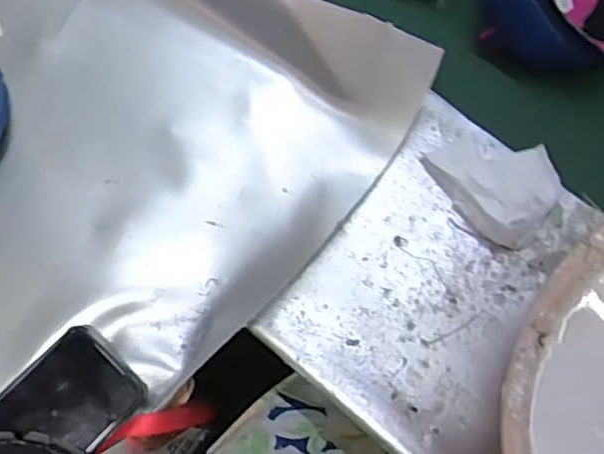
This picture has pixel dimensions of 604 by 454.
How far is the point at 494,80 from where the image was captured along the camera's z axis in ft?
1.847

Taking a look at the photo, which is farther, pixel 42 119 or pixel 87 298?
pixel 42 119

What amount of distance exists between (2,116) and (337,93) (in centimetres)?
29.2

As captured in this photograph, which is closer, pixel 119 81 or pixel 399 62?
pixel 399 62

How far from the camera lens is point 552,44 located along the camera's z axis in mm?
522

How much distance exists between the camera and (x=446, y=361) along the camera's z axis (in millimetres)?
479

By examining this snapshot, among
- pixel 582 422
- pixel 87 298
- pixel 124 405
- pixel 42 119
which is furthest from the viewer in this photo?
pixel 42 119

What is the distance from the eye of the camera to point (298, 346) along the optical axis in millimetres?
482

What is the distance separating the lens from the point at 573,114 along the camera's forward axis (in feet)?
1.770

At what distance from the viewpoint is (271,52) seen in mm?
569

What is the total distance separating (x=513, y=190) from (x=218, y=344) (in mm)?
259

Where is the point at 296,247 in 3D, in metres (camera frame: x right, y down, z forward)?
(-0.005, 0.016, 0.494)

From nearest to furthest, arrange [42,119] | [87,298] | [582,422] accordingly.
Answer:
1. [582,422]
2. [87,298]
3. [42,119]

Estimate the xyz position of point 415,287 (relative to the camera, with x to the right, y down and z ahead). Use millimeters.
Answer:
(90, 48, 494)

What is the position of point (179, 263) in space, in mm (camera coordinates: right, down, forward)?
(-100, 30, 508)

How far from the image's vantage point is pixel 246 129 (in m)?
0.537

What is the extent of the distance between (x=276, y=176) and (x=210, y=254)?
0.085 m

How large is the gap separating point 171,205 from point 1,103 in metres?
0.182

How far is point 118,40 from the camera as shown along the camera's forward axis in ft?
1.907

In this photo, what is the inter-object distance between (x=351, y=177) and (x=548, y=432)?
0.796ft

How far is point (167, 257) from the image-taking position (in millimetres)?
510

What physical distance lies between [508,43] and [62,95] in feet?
1.310

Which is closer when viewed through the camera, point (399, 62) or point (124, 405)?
point (124, 405)
